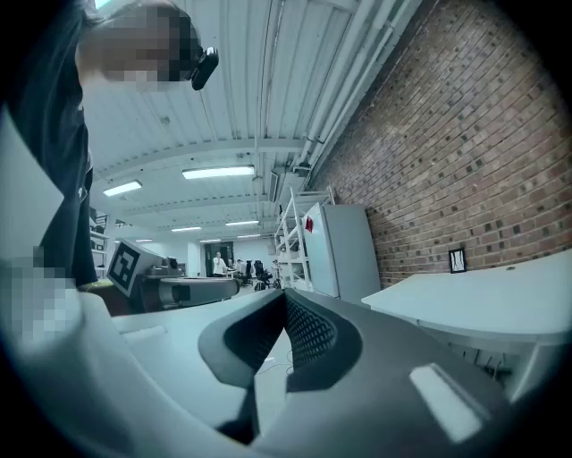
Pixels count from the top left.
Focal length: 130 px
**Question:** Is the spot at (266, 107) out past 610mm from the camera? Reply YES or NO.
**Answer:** YES

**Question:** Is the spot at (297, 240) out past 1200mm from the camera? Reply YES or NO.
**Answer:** YES

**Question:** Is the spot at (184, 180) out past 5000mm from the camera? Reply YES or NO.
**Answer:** NO

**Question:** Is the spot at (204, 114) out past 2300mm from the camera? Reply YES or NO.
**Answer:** NO

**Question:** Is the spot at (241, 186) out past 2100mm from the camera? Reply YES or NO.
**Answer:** YES

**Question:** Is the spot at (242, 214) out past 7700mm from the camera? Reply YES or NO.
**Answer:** NO

